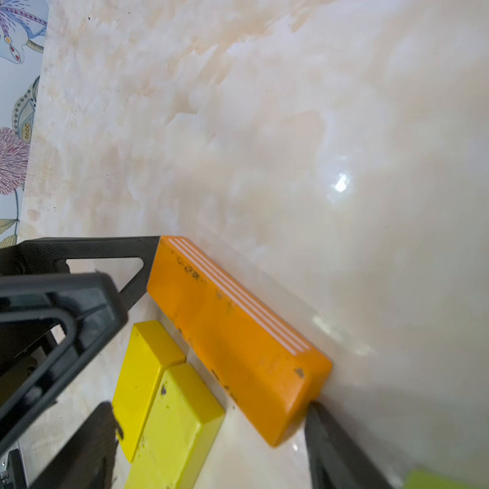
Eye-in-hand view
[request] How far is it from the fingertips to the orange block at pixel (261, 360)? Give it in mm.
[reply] about 25 mm
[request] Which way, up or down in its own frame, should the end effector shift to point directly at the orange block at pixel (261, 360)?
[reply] up
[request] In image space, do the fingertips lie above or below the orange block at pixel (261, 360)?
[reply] below
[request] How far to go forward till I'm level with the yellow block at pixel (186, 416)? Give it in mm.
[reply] about 18 mm
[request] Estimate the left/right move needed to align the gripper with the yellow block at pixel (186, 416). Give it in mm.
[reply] 12 mm to the left
